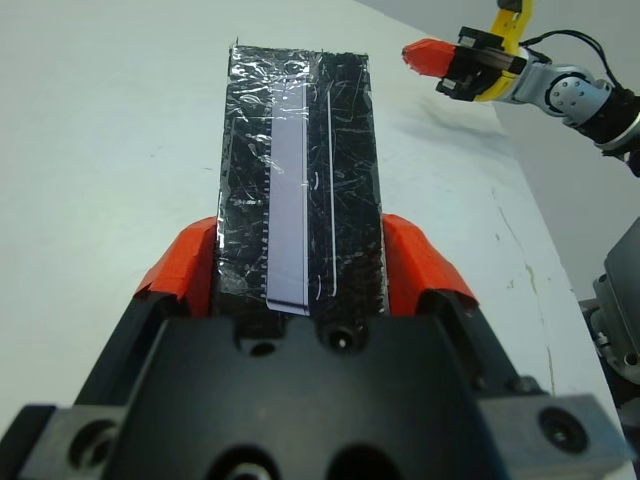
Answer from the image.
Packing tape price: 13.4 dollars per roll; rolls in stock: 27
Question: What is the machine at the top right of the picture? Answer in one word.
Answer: Robot

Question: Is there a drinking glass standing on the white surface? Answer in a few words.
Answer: No, there isn't.

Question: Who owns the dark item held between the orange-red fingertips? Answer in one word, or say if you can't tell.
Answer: Unknown

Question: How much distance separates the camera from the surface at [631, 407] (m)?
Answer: Its depth is about 0.244 m.

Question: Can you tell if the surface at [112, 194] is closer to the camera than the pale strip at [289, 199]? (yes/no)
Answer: no

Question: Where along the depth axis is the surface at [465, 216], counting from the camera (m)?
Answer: The camera is 0.262 m from the surface at [465, 216].

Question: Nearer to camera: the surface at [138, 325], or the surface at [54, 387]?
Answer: That would be the surface at [138, 325].

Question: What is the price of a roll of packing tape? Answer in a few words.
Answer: 13.4 dollars per roll

